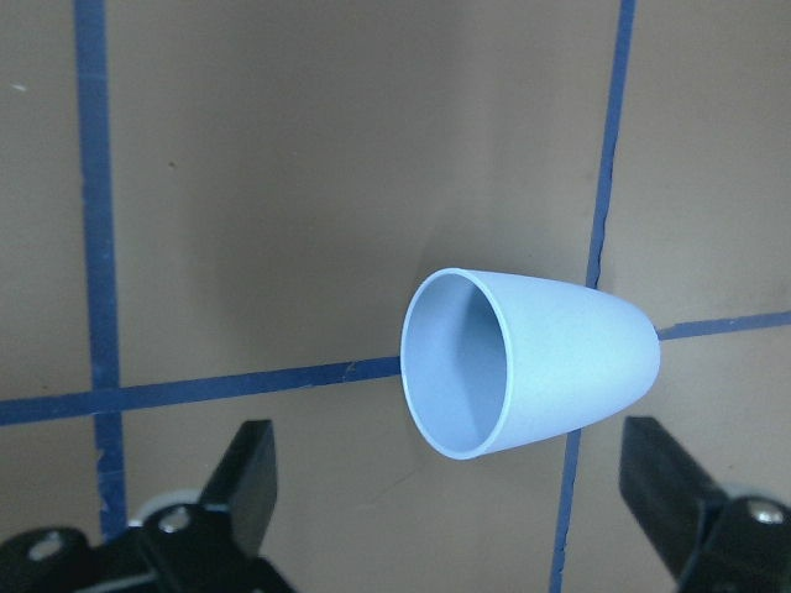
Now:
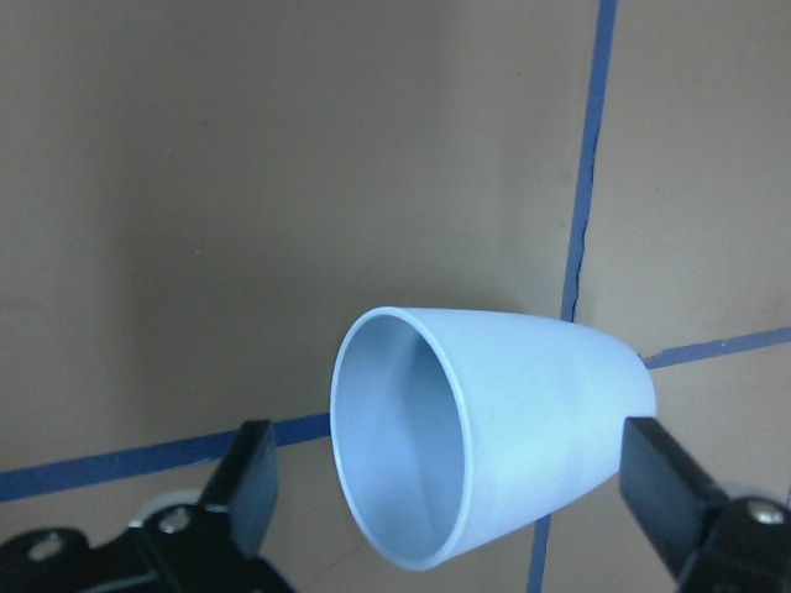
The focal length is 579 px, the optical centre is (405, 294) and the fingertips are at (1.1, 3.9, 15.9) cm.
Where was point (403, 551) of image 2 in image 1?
[453, 447]
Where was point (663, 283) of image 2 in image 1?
[674, 267]
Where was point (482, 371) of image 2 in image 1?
[525, 317]
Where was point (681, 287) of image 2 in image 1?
[691, 270]
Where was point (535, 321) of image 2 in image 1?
[567, 286]
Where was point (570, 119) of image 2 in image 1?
[592, 129]
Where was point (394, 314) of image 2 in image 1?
[457, 273]
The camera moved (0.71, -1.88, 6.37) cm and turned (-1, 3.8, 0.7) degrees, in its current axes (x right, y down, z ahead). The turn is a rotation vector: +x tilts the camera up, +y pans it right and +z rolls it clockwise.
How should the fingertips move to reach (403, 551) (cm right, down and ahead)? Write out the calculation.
In image 1: (453, 447)
Lens distortion: small
With the camera's turn undone = (453, 447) rotated by (1, -3.8, -0.7) degrees = (416, 435)
Parallax in y = 435 − 551 = -116 px
Pixels from centre = 435 − 294 = 141 px
Depth = (focal length × move down − pixels from centre × move ahead) ÷ parallax = (579 × (-1.88) − 141 × 6.37) ÷ (-116) = (-1088.52 − 898.17) ÷ (-116) = -1986.69 ÷ (-116) = 17.1 cm
Right of the camera = (x − centre x) × depth ÷ focal length = (403 − 405) × 17.1 ÷ 579 = -0.1 cm
Down from the camera = (y − centre y) × depth ÷ focal length = (551 − 294) × 17.1 ÷ 579 = 7.6 cm
Offset = (right, down, depth) − fingertips = (-0.1, 7.6, 17.1) − (1.1, 3.9, 15.9) = (-1.2, 3.7, 1.2) cm
Between the fingers? no
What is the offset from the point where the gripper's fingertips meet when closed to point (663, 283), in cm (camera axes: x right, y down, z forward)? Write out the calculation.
In image 1: (674, 267)
Lens distortion: small
With the camera's turn undone = (674, 267) rotated by (1, -3.8, -0.7) degrees = (628, 255)
Parallax in x = 628 − 663 = -35 px
Pixels from centre = 628 − 405 = 223 px
Depth = (focal length × move right − pixels from centre × move ahead) ÷ parallax = (579 × 0.71 − 223 × 6.37) ÷ (-35) = (411.09 − 1420.51) ÷ (-35) = -1009.42 ÷ (-35) = 28.8 cm
Right of the camera = (x − centre x) × depth ÷ focal length = (663 − 405) × 28.8 ÷ 579 = 12.8 cm
Down from the camera = (y − centre y) × depth ÷ focal length = (283 − 294) × 28.8 ÷ 579 = -0.5 cm
Offset = (right, down, depth) − fingertips = (12.8, -0.5, 28.8) − (1.1, 3.9, 15.9) = (11.7, -4.4, 12.9) cm
Between the fingers? no
